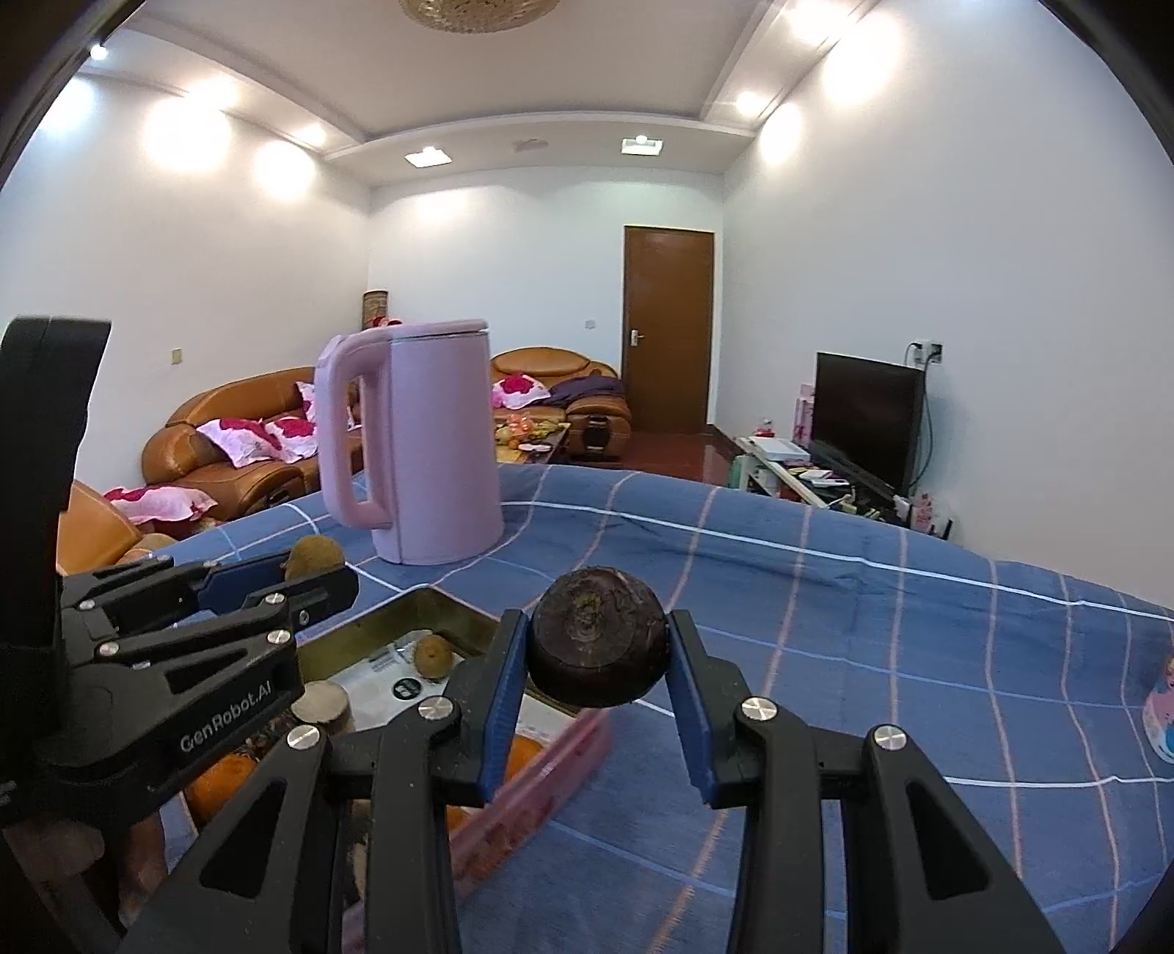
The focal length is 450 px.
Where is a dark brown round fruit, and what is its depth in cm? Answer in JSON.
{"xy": [599, 646], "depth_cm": 10.5}
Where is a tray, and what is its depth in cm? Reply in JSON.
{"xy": [412, 613], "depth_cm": 27.1}
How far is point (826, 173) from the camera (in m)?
1.69
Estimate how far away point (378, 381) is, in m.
0.33
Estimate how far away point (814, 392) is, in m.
1.99
